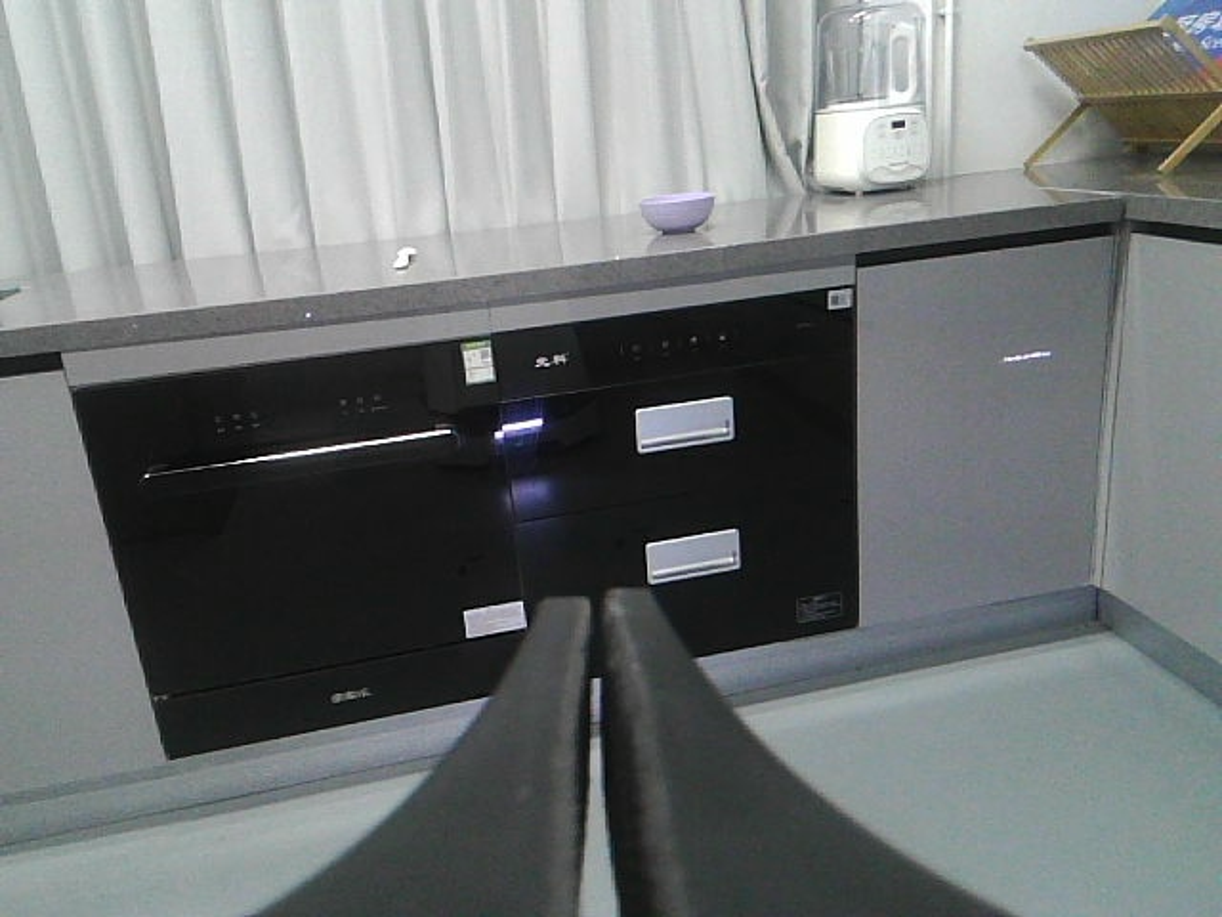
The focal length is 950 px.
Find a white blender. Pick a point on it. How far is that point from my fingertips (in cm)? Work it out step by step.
Where the fingertips would meet: pixel (593, 656), depth ≈ 12.0 cm
White blender: pixel (871, 125), depth ≈ 185.4 cm
Ahead = object depth − fingertip depth = 185.4 − 12.0 = 173.4 cm
Right of the fingertips ≈ 54.5 cm
Down from the fingertips ≈ -60.4 cm
Distance = √(ahead² + right² + down²) = √(173.4² + 54.5² + (-60.4)²) = 191.5 cm
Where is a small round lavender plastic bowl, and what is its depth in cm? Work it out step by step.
Location: (669, 211)
Edges: (645, 216), (711, 209)
Apparent span = √((711 − 645)² + (216 − 209)²) = 66 px
Real span ≈ 11.1 cm
Distance = focal length × real span / apparent span = 950 × 11.1 / 66 = 159.8 cm
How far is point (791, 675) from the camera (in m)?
1.715
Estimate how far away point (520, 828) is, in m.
0.069
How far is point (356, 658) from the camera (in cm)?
151.9
